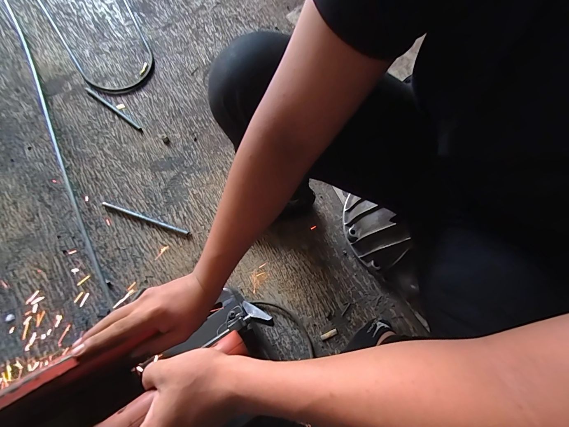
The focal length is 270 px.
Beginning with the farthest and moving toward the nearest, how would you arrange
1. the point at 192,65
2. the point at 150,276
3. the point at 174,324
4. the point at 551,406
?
the point at 192,65, the point at 150,276, the point at 174,324, the point at 551,406

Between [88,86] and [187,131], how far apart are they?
368mm

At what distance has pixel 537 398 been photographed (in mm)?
160

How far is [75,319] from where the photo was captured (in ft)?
2.09

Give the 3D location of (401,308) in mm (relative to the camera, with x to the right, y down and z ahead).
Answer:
(290, 234, 665)

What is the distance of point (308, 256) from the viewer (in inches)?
27.77

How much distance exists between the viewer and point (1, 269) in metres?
0.68

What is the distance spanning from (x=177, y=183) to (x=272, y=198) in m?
0.55

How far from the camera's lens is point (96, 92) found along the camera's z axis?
0.85 m

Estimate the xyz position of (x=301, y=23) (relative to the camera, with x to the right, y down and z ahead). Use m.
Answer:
(0.015, -0.158, 0.224)

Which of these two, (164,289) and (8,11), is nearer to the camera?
(164,289)

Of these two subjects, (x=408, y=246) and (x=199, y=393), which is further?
(x=408, y=246)

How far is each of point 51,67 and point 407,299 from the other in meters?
1.31

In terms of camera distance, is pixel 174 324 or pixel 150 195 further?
pixel 150 195

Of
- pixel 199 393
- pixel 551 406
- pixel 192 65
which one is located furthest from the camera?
pixel 192 65

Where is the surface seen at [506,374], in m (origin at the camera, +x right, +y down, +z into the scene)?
(0.144, 0.104, 0.174)

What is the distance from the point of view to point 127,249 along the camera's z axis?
70.1 centimetres

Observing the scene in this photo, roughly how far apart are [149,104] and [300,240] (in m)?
0.64

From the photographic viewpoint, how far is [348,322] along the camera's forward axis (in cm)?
65.2

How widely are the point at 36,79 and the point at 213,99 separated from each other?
95.3cm

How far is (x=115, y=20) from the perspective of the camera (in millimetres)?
974

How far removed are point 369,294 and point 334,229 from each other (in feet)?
0.61

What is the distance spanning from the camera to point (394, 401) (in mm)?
191
